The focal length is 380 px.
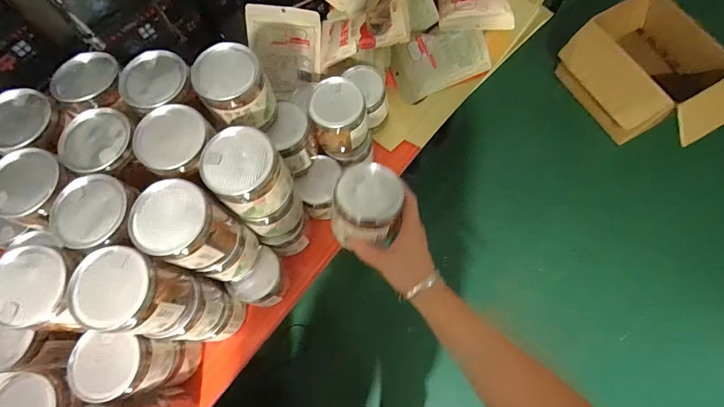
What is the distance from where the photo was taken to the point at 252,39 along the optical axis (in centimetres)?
66.9

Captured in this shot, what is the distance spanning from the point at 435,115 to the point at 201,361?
1.856 feet

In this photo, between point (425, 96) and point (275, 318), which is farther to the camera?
point (425, 96)

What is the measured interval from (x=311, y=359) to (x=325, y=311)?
0.534 feet

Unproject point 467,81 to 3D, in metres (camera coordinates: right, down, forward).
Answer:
(0.196, -0.228, 0.701)

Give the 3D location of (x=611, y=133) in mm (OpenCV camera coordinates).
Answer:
(963, -269, 1452)

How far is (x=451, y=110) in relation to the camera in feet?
2.271

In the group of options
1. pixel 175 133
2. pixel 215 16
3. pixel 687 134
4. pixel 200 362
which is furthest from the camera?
pixel 687 134

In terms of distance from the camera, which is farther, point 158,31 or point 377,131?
point 377,131

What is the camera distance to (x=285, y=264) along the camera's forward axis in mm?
609

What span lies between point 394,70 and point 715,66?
121.0 centimetres

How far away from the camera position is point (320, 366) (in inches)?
49.93

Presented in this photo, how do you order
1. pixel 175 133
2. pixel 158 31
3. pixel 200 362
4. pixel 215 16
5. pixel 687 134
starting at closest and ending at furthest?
pixel 175 133, pixel 158 31, pixel 200 362, pixel 215 16, pixel 687 134

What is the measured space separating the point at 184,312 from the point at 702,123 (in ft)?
5.259

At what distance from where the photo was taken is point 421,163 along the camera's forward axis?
162.0cm

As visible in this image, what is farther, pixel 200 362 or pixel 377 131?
pixel 377 131

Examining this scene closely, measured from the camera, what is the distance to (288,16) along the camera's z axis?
2.278ft

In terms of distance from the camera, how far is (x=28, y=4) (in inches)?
18.29

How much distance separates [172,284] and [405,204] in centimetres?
27.6

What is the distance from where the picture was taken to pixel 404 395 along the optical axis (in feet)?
3.984

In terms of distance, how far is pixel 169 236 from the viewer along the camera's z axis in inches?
15.06

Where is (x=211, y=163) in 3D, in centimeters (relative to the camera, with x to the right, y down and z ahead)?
(-16.3, -4.3, 40.7)

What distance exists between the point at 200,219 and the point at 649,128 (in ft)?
5.068
